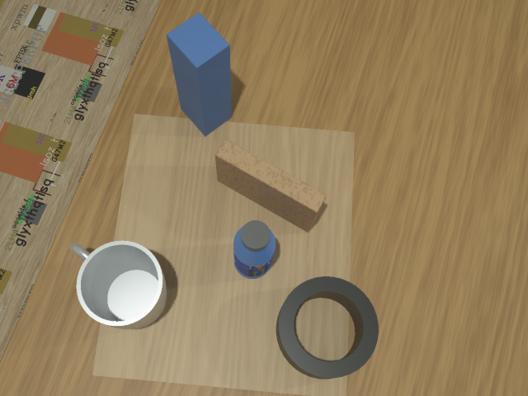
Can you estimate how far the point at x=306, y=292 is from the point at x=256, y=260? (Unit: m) 0.08
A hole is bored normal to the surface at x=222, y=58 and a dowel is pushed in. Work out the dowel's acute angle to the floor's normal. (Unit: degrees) 90
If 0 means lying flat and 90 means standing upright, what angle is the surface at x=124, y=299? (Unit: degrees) 0
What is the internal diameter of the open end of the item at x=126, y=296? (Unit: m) 0.08
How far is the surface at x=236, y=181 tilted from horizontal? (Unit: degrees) 90
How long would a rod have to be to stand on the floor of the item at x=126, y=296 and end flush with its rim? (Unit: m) 0.10
